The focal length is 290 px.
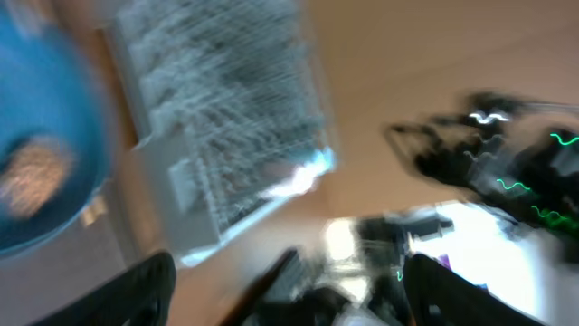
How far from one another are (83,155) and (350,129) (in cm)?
76.2

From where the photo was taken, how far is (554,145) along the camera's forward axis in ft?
1.108

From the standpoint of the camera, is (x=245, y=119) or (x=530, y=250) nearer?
(x=530, y=250)

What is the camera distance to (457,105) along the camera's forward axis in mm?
795

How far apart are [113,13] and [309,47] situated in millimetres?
658

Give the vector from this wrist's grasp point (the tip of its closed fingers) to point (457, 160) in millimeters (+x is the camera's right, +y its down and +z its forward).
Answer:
(179, -37, 219)

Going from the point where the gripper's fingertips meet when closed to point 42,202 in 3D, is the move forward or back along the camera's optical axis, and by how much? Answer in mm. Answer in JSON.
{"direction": "forward", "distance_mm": 162}

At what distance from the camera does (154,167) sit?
0.357m

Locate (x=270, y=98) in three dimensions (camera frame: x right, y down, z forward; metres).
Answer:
(-0.050, -0.150, 0.680)

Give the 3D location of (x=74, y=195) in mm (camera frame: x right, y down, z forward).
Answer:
(-202, 29, 270)

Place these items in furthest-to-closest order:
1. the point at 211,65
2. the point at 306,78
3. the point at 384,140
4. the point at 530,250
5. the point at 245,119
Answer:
the point at 384,140 > the point at 306,78 > the point at 245,119 > the point at 211,65 > the point at 530,250

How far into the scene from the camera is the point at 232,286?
19.23 inches

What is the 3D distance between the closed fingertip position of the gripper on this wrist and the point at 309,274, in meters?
0.672

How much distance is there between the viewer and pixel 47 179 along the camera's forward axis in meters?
0.260

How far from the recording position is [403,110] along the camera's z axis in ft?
2.808

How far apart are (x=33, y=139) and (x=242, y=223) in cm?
30.3

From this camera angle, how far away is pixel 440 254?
2.832m

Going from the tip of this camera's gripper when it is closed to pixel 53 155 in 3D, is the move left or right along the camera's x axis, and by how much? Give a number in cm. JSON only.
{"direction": "left", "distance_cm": 22.3}

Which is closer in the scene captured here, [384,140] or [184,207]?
[184,207]

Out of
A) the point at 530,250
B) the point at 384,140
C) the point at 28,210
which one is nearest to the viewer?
the point at 28,210

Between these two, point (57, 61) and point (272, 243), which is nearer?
point (57, 61)

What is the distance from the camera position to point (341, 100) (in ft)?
3.018

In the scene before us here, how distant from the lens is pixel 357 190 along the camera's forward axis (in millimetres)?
974

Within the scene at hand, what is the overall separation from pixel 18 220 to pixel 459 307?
1.073ft

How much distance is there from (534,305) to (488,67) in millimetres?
621

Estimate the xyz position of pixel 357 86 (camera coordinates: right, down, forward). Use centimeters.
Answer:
(20.0, -23.3, 89.3)

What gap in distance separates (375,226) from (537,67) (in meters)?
2.711
